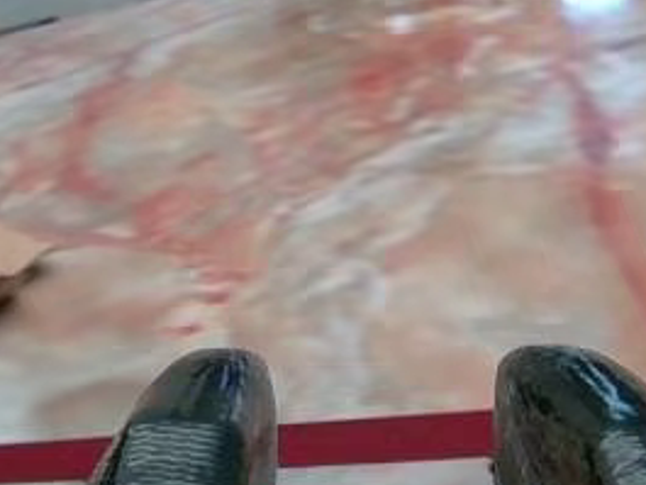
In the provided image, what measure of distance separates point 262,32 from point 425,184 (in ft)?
1.307

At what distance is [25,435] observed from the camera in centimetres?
31.7

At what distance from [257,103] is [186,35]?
283 millimetres

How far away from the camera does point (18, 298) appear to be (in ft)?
1.388

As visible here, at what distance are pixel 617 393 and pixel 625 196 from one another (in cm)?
30.5

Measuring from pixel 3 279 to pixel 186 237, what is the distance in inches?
3.15

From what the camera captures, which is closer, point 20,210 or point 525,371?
point 525,371

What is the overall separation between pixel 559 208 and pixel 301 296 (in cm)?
10.2

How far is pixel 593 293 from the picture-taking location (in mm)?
313

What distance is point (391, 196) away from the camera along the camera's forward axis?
1.393ft

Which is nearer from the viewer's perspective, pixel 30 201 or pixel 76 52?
pixel 30 201

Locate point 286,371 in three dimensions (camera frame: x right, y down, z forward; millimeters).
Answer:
(-12, 41, 313)

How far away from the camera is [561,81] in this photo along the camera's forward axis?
50.1cm

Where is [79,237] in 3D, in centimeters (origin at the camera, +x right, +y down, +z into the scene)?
(-11.5, -0.2, 47.2)

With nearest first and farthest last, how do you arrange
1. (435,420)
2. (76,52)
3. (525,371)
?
(525,371), (435,420), (76,52)

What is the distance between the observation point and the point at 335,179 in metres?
0.459

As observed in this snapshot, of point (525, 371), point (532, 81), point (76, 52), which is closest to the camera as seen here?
point (525, 371)

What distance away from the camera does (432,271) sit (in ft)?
1.156

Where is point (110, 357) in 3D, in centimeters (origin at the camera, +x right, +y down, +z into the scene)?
(-7.6, 4.1, 35.4)

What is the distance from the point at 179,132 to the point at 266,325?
26.9 cm

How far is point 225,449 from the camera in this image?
0.070 meters

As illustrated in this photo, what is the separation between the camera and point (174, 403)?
3.02 inches
